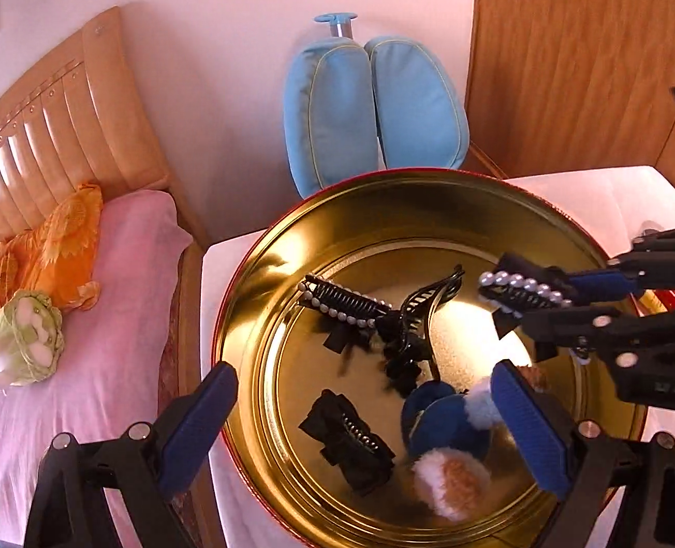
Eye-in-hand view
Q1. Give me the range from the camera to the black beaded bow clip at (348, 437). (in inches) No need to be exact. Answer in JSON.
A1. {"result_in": 7}

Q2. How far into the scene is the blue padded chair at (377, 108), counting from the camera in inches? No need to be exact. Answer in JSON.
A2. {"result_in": 25}

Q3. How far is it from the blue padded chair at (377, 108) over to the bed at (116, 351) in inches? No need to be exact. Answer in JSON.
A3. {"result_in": 29}

